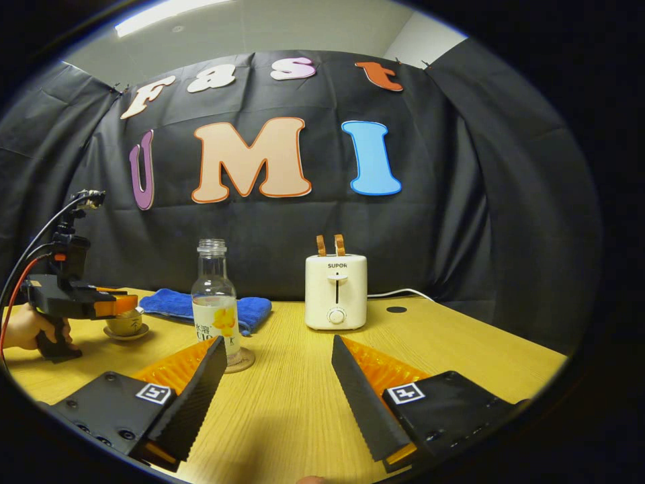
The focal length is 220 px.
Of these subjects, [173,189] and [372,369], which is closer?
[372,369]

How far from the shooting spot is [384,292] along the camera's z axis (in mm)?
679

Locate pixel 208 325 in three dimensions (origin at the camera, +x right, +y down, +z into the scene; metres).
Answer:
(-0.148, 0.129, 0.239)

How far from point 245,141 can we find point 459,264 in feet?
2.85

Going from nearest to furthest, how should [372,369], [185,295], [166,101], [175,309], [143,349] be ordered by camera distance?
[372,369]
[143,349]
[175,309]
[185,295]
[166,101]

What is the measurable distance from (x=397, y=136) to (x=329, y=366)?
2.624 ft

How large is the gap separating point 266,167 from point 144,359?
65.5 centimetres

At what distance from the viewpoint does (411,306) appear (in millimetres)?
581

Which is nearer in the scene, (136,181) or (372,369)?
(372,369)

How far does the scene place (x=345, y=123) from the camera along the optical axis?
25.96 inches

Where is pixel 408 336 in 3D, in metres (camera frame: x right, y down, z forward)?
(0.184, 0.212, 0.378)

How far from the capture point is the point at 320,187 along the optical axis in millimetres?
651

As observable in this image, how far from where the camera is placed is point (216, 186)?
2.002 ft

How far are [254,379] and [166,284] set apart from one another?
2.063ft

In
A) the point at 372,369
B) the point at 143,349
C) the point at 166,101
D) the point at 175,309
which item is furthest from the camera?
the point at 166,101

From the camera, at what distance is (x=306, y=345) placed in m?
0.36

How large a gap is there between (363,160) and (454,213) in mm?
372

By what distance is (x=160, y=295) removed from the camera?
0.48m

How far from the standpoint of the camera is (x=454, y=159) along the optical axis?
2.129ft

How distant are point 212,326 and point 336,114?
31.43 inches

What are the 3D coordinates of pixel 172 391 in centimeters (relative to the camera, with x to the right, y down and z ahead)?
(-5.9, 7.2, 5.2)

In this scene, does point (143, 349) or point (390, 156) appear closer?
point (143, 349)

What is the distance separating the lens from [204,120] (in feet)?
1.97
